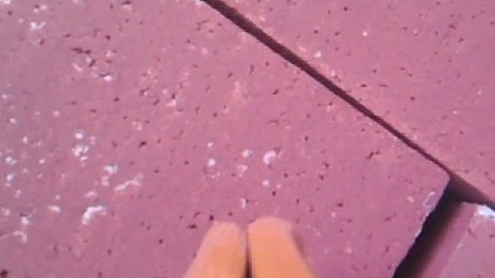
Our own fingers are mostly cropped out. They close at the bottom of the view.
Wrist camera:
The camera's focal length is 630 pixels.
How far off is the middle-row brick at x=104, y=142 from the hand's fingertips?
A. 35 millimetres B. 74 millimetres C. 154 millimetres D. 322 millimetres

B. 74 millimetres

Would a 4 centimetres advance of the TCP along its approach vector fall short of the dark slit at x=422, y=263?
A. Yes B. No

A. Yes

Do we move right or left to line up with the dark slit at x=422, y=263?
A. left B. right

B. right

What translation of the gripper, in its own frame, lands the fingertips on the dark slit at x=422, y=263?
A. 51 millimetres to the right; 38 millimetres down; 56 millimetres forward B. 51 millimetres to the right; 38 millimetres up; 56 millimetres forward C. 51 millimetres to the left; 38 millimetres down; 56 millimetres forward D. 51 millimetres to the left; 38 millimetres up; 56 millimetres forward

A. 51 millimetres to the right; 38 millimetres down; 56 millimetres forward

